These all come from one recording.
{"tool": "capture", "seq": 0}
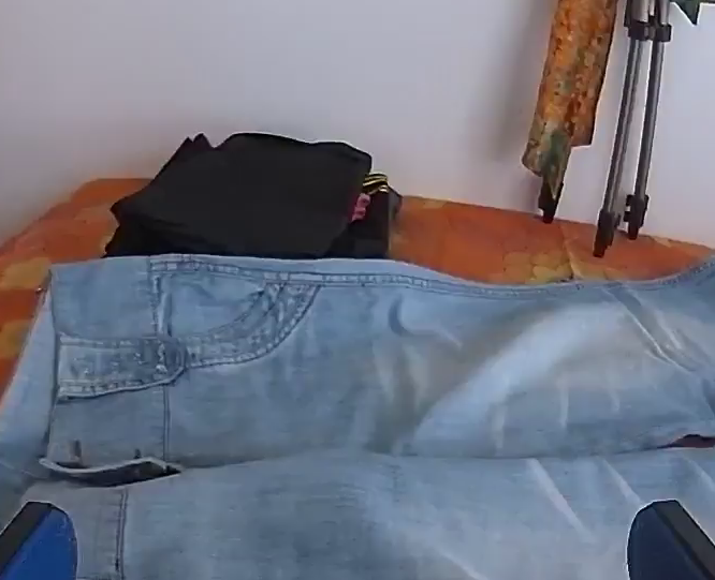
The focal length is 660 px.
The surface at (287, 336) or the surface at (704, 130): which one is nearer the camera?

the surface at (287, 336)

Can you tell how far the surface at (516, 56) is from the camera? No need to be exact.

63 cm

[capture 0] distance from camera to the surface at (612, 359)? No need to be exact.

47 cm

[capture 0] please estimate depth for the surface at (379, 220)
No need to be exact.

60 cm

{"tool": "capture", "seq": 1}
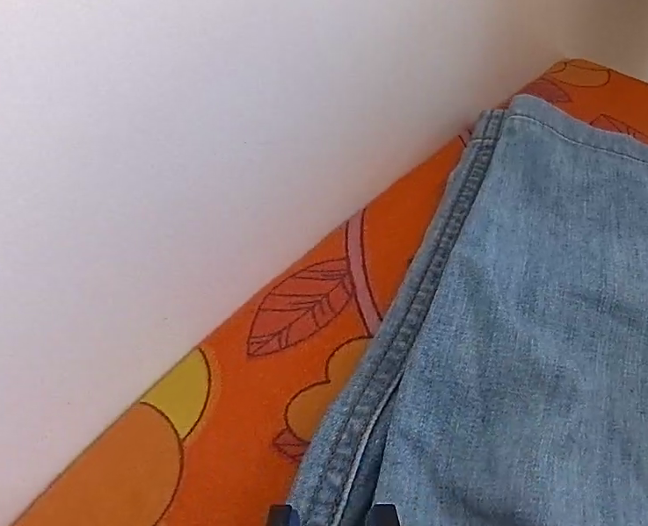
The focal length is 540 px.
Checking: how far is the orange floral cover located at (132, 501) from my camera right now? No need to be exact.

14 cm

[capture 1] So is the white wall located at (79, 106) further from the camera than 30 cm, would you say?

no

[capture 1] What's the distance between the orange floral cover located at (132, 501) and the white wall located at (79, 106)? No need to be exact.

11 cm

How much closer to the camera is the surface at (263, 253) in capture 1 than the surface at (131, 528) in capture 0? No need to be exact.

10 cm

